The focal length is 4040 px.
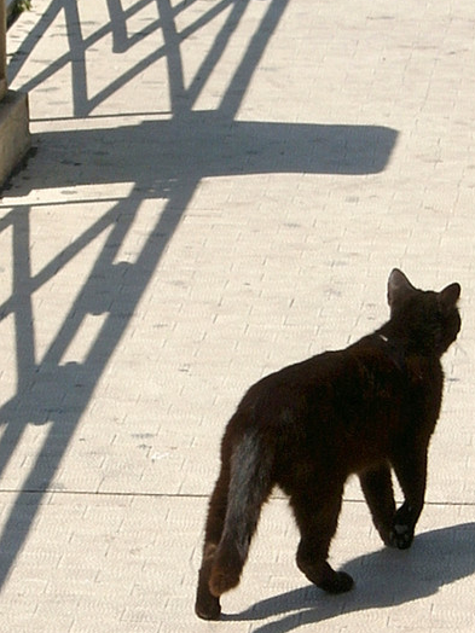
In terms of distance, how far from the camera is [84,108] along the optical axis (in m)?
16.2

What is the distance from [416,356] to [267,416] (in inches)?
36.1

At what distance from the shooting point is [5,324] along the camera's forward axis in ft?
40.3

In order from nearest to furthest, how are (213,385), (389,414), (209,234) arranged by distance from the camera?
(389,414)
(213,385)
(209,234)

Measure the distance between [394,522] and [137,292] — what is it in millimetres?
3229

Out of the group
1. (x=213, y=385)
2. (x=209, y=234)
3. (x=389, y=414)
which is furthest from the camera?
(x=209, y=234)

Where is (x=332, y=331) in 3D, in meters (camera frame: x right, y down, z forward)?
(0.29, 0.05, 12.13)

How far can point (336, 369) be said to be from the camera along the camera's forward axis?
8.90m

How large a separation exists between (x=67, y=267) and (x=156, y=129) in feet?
8.53

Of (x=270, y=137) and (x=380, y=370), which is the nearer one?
(x=380, y=370)

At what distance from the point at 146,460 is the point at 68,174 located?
4.24m

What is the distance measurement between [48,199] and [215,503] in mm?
5457

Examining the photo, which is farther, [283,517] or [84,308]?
[84,308]

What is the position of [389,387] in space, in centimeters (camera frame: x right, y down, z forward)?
(34, 16, 913)

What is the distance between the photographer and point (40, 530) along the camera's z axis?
9.92 m

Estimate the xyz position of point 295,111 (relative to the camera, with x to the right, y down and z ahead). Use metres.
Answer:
(0.23, -0.81, 15.95)

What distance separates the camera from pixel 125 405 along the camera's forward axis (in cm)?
1126

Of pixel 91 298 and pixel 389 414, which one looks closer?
pixel 389 414

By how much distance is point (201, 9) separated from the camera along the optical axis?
18387 mm

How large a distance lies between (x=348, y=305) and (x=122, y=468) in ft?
6.80

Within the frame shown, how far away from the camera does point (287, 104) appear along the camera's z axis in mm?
16117

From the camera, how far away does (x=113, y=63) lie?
1714cm

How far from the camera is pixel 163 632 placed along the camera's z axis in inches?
355
